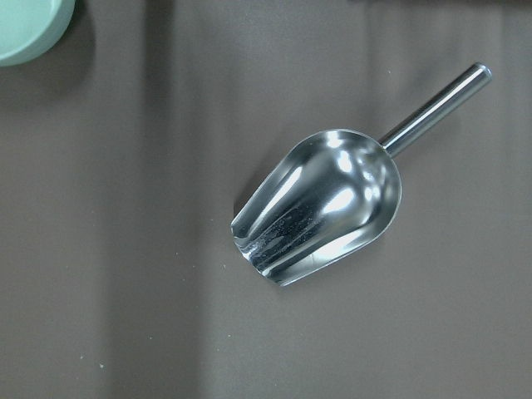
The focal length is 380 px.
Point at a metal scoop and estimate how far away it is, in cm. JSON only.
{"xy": [320, 209], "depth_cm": 32.1}
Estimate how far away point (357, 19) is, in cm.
33.8
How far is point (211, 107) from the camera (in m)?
0.339
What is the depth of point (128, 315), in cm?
34.6
